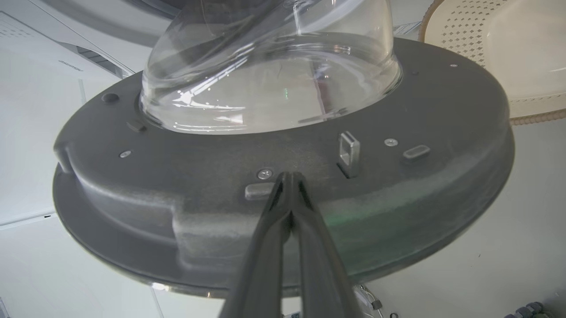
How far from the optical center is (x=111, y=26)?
30.1 cm

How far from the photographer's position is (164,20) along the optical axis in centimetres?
30.9

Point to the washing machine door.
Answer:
(199, 198)

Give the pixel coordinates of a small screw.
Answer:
[265,173]

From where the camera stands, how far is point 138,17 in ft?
0.971

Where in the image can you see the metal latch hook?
(348, 149)

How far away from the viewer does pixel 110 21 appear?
294mm

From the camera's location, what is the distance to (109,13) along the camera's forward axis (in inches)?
11.07
